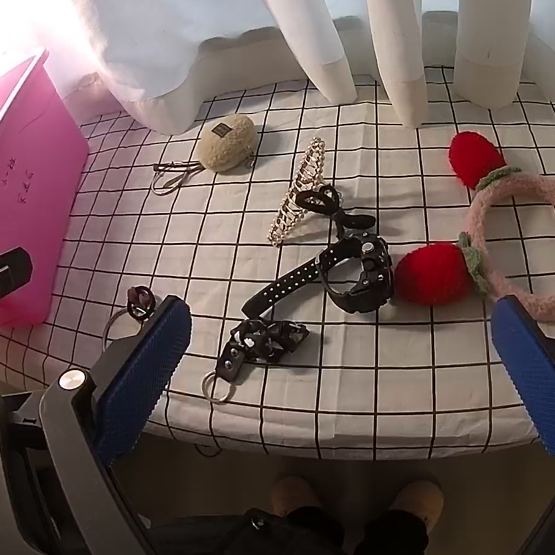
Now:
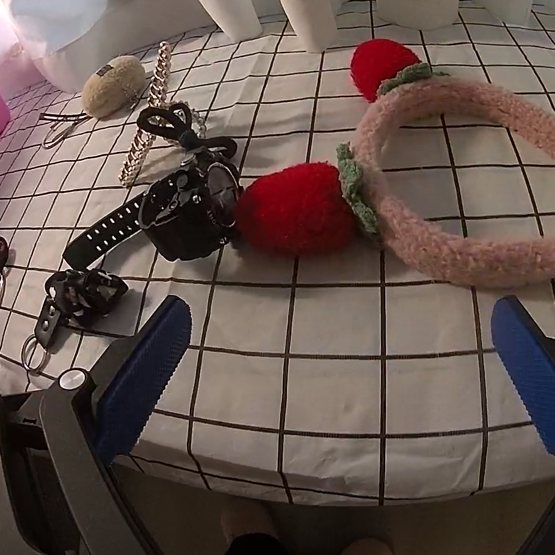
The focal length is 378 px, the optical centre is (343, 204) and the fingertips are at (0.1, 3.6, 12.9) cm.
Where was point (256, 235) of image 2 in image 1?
[414, 295]
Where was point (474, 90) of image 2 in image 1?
[537, 183]
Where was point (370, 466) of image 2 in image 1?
[483, 426]
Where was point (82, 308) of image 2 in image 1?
[275, 350]
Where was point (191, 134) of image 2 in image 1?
[341, 211]
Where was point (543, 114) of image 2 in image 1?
out of view
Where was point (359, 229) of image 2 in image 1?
[474, 288]
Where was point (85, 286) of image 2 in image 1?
[280, 335]
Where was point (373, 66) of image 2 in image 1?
[470, 163]
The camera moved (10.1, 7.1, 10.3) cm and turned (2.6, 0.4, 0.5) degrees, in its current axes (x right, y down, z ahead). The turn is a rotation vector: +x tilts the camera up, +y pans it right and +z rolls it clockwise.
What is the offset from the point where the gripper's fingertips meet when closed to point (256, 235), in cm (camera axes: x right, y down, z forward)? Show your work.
In image 1: (414, 295)
Lens distortion: small
Corrected for the turn = (414, 295) rotated by (-2.6, -0.4, -0.5) degrees = (413, 313)
Parallax in x = 413 - 256 = 157 px
Pixels from centre = 413 - 343 = 70 px
Depth = (focal length × move right - pixels from centre × move ahead) / parallax = (378 × 10.1 - 70 × 10.3) / 157 = (3817.8 - 721) / 157 = 3096.8 / 157 = 19.7 cm
Right of the camera ≈ -4.7 cm
Down from the camera ≈ 1.6 cm
Offset = (right, down, depth) - fingertips = (-4.7, 1.6, 19.7) - (0.1, 3.6, 12.9) = (-4.8, -2.0, 6.8) cm
Would closing now pinch that exact spot? no
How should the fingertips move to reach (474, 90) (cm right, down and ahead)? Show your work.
In image 1: (537, 183)
Lens distortion: large, but it has little effect on this depth
Corrected for the turn = (537, 183) rotated by (-2.6, -0.4, -0.5) degrees = (533, 199)
Parallax in y = 199 - 90 = 109 px
Pixels from centre = 199 - 204 = -5 px
Depth = (focal length × move down - pixels from centre × move ahead) / parallax = (378 × 7.1 - (-5) × 10.3) / 109 = (2683.8 - (-51.5)) / 109 = 2735.3 / 109 = 25.1 cm
Right of the camera ≈ 9.4 cm
Down from the camera ≈ -8.2 cm
Offset = (right, down, depth) - fingertips = (9.4, -8.2, 25.1) - (0.1, 3.6, 12.9) = (9.3, -11.8, 12.2) cm
Would closing now pinch that exact spot? no
